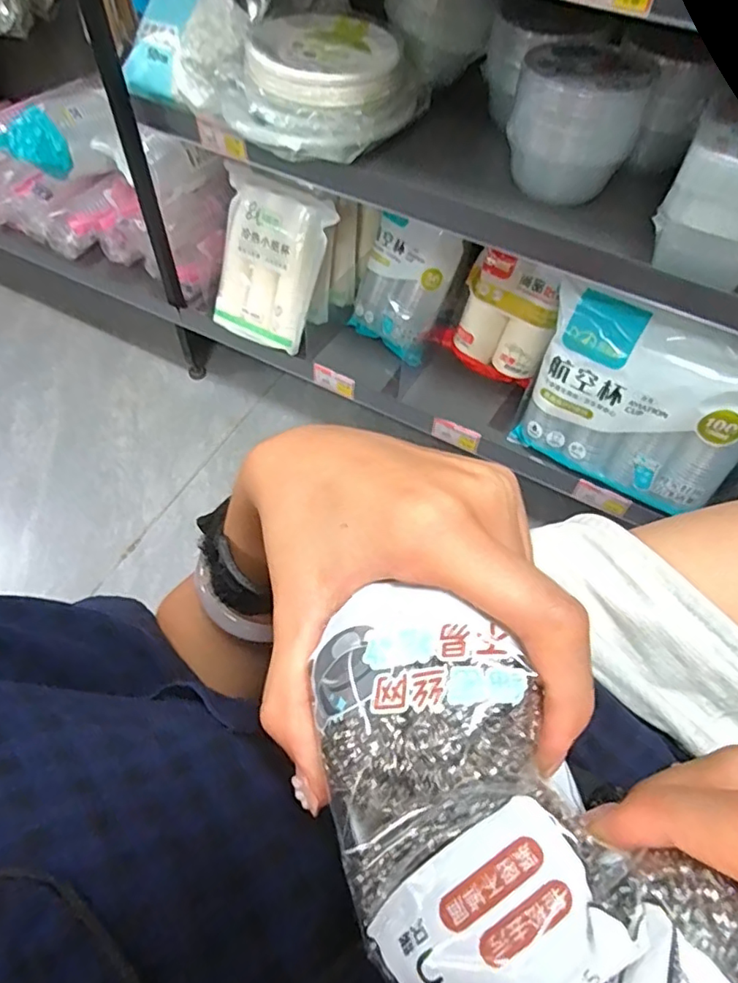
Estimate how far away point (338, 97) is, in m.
0.64
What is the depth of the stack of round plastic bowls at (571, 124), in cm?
64.1
